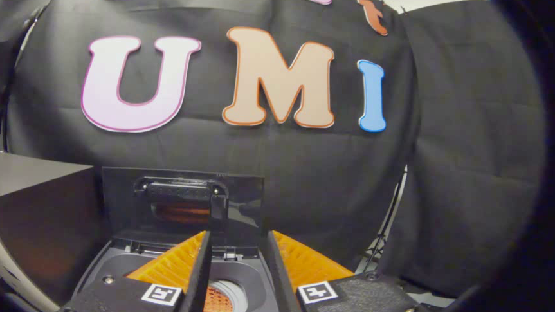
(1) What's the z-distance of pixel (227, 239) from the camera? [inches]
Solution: 17.1 inches.
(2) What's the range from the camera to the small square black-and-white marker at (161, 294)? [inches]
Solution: 2.2 inches.
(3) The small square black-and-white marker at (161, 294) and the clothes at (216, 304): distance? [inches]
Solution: 16.1 inches.
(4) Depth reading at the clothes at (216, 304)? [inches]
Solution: 12.8 inches.
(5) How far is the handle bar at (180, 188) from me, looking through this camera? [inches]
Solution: 14.9 inches.
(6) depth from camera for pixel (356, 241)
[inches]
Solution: 32.8 inches.
